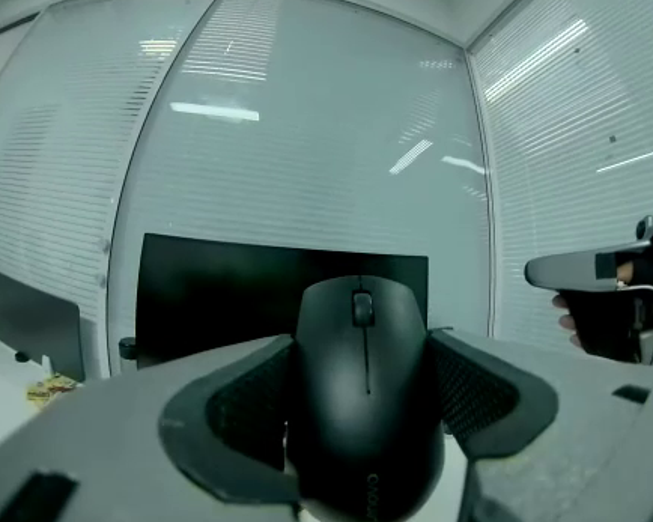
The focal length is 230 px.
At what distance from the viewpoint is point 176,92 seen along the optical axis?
552 mm

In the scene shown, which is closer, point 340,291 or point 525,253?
point 340,291

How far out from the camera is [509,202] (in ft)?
2.232

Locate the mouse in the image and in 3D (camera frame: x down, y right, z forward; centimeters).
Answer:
(367, 408), at (6.5, 1.6, 9.2)

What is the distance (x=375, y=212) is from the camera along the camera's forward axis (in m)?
0.665

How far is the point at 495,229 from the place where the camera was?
0.738 metres

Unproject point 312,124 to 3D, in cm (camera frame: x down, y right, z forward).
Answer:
(-42.3, -5.4, 63.1)

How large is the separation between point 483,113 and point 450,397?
117.5cm

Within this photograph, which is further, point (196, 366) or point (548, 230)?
point (548, 230)

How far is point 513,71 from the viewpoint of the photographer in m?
0.541

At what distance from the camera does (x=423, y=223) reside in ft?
2.280

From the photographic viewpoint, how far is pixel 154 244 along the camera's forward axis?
1.390 ft

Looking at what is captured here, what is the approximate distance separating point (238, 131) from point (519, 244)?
1.015 meters

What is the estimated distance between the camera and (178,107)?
1.824ft

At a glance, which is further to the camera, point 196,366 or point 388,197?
point 388,197

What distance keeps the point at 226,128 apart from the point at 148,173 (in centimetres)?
26.3

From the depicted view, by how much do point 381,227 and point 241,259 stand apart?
0.413 meters

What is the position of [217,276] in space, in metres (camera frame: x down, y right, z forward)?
(0.033, -0.213, 0.435)
